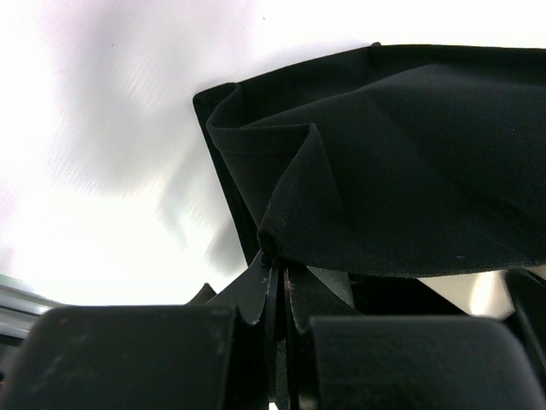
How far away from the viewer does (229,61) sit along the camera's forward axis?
0.952ft

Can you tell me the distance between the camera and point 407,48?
1.062ft

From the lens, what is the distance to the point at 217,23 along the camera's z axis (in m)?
0.276

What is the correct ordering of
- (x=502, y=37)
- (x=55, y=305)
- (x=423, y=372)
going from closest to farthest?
(x=423, y=372)
(x=55, y=305)
(x=502, y=37)

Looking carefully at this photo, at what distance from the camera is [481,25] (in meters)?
0.414

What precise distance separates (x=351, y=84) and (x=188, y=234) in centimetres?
22.1

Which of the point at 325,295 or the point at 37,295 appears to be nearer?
the point at 325,295

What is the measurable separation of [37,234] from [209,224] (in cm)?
14.1

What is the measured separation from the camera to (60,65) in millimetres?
237

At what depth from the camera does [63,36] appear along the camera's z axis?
0.763 ft

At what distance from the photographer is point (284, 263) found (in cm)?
11.7

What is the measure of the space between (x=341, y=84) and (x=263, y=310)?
0.303 meters

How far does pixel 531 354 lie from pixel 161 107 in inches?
11.40

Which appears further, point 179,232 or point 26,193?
point 179,232

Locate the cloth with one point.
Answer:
(409, 171)

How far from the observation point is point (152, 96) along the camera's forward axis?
27.1cm

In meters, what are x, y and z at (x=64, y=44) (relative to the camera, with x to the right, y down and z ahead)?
(-0.151, -0.114, 0.234)

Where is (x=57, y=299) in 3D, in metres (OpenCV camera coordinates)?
(-0.191, 0.081, 0.286)
